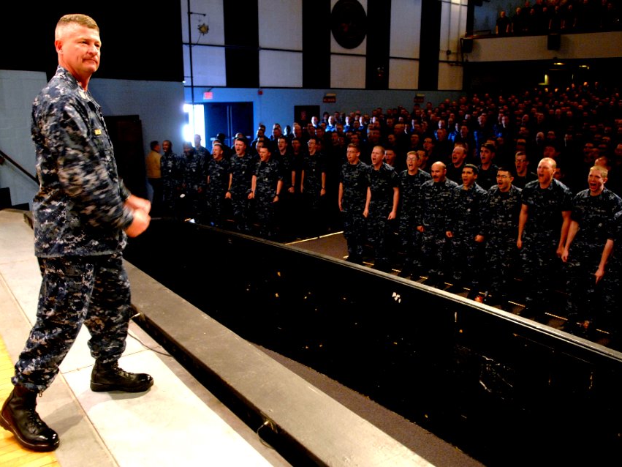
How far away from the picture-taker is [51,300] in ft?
6.43

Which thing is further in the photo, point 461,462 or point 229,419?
point 461,462

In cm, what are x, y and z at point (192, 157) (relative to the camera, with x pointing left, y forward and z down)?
(240, 994, -153)

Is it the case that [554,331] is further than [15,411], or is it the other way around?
[554,331]

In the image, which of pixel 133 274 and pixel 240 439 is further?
pixel 133 274

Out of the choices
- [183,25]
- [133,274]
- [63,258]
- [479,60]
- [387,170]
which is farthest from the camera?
[479,60]

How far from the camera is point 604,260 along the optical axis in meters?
5.03

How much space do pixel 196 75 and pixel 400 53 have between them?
9.32 metres

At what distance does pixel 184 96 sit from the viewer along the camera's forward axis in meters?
12.3

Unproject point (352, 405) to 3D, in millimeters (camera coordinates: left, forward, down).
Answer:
(-355, 4209, 1463)

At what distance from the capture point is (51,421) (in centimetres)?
217

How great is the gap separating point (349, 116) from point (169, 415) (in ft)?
46.2

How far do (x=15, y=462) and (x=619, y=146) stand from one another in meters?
7.60

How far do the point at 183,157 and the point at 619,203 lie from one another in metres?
7.69

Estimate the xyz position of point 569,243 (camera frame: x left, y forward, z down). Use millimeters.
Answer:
(-2864, 5515, 109)

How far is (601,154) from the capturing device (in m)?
7.18

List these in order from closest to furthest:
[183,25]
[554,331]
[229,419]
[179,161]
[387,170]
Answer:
[229,419]
[554,331]
[387,170]
[179,161]
[183,25]

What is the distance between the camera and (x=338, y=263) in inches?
163

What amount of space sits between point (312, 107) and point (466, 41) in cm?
895

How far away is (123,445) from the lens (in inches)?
80.7

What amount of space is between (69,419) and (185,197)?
8.24 m

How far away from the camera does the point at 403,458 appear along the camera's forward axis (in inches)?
78.3

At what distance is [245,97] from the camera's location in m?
14.6
